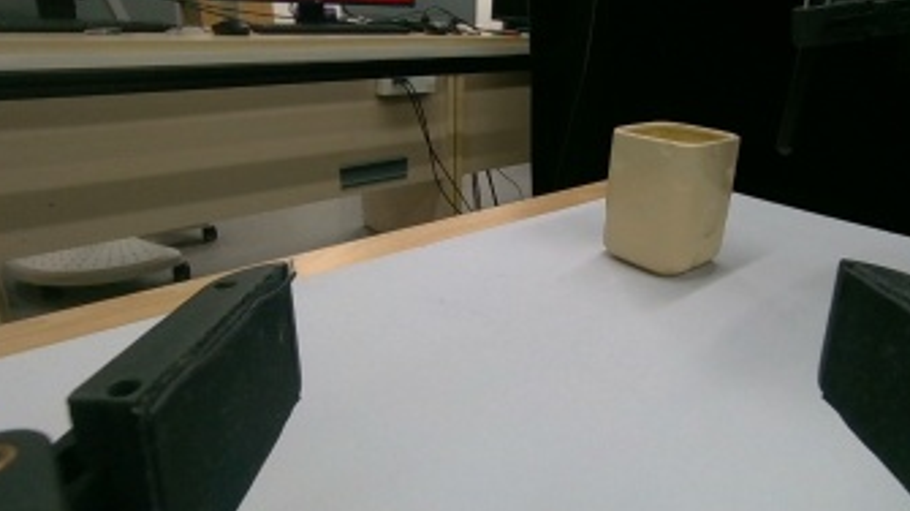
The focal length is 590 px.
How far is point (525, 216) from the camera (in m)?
0.641
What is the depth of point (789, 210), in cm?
64.7
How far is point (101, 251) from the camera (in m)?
1.729
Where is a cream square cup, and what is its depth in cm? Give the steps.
Position in the image: (672, 159)
Endpoints: (606, 190), (730, 205)
Size in the image = √((730 - 606)² + (205 - 190)²) = 125 px
Real size ≈ 10.0 cm
Distance from the camera = focal length × real size / size in the image = 590 × 10.0 / 125 = 47.2 cm
